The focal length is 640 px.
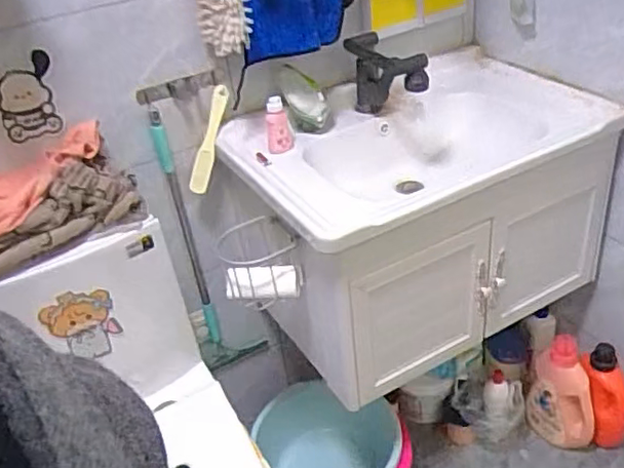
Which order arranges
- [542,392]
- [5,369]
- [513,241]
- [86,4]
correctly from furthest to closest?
1. [542,392]
2. [513,241]
3. [86,4]
4. [5,369]

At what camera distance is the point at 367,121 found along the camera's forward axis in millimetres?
1367

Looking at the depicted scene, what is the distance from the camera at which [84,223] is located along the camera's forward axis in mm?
1072

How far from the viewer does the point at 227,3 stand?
3.434 feet

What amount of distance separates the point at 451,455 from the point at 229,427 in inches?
26.65

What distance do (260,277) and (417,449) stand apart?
75.8 centimetres

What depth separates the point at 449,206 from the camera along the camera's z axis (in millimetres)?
1066

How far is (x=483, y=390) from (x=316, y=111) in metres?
0.794

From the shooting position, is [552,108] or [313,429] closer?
[552,108]

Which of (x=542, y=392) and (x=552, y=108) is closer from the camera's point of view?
(x=552, y=108)

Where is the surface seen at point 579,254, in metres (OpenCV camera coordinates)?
(0.583, 0.044, 1.375)

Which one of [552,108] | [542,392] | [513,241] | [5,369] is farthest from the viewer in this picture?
[542,392]

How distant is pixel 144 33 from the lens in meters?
1.105

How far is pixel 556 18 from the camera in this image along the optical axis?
1292 mm

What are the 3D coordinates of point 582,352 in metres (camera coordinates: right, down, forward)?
(0.648, 0.284, 1.511)

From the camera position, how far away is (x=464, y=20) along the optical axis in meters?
1.417

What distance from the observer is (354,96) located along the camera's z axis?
4.406 feet

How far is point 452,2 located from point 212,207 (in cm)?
68.8

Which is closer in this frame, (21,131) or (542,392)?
(21,131)

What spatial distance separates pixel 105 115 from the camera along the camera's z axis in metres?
1.145

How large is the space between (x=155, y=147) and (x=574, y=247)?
0.891 m

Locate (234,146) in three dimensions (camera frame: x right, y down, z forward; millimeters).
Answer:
(-152, -173, 1265)

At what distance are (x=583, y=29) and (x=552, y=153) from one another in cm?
28.4
